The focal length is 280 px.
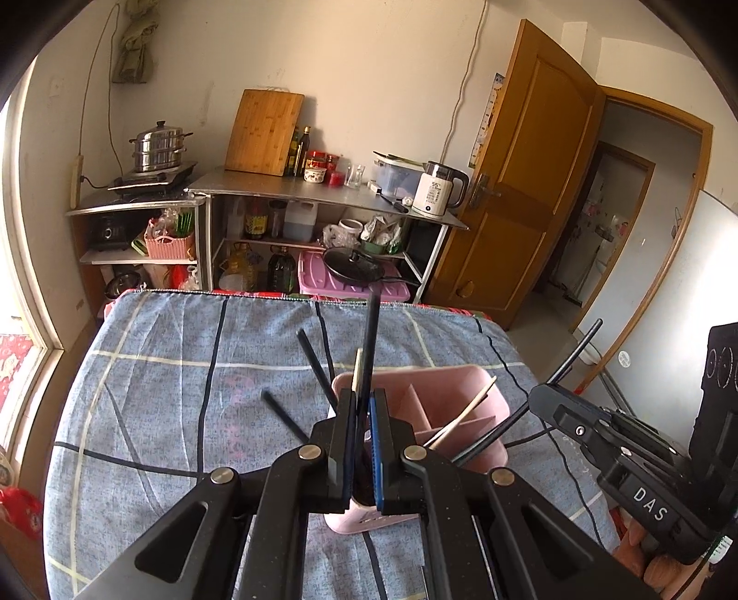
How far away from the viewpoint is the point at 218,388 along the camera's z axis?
31.4cm

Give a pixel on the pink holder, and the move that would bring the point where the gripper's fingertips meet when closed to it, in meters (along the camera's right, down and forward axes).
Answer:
[484, 416], offset (0.112, 0.053, 0.112)

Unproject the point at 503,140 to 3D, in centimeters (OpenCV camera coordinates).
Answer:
(65.9, -87.7, 103.3)

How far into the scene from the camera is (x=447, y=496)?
6.2 cm

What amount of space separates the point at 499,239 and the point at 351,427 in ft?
5.23

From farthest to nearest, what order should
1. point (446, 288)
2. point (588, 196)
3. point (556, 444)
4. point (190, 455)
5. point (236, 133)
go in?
point (588, 196) → point (446, 288) → point (236, 133) → point (556, 444) → point (190, 455)

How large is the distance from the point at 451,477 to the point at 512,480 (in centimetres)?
1.8

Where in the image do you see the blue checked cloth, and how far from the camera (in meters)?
(184,369), 0.318 meters

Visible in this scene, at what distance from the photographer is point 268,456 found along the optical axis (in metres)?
0.27

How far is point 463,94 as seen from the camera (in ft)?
3.74

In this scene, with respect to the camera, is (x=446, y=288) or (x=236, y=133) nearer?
(x=236, y=133)

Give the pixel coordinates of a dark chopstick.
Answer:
(371,342)

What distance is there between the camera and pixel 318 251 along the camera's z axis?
142.5cm

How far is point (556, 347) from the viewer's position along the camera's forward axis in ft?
6.87

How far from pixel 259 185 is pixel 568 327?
308.1 centimetres

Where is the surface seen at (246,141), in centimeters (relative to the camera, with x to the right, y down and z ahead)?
(-57.5, -87.8, 108.2)

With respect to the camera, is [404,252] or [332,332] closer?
[332,332]

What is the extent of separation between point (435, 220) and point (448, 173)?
21.9 centimetres

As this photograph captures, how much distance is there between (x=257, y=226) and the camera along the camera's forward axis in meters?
1.30

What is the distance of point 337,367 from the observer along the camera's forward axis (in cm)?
39.5
